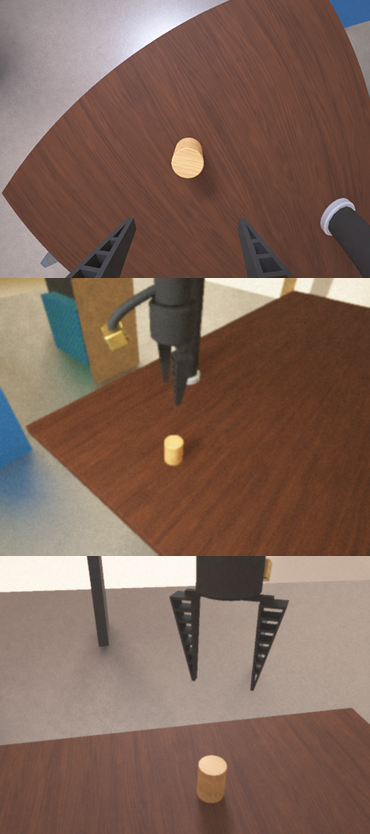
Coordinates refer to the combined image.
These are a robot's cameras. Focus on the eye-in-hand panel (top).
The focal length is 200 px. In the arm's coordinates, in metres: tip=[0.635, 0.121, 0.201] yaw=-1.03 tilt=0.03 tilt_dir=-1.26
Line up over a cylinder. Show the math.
Cylinder: at (188, 158)
Spot straight below the gripper: (189, 159)
Error right in the picture ≈ -0.002 m
Error up in the picture ≈ 0.001 m
Picture right, in the arm's axes = (cos(yaw), sin(yaw)) = (cos(-1.03), sin(-1.03)) = (0.515, -0.857)
Picture up, in the arm's axes = (-sin(yaw), cos(yaw)) = (0.857, 0.515)
Move = error right · picture right + error up · picture up = -0.002 · (0.515, -0.857) + 0.001 · (0.857, 0.515) = (0.000, 0.002) m
Target = tip + move = (0.635, 0.121) + (0.000, 0.002) = (0.635, 0.123) m
Length of the move = √(0.000² + 0.002²) = 0.002 m
Already lined up (within 0.02 m)? 0.002 < 0.02, so yes
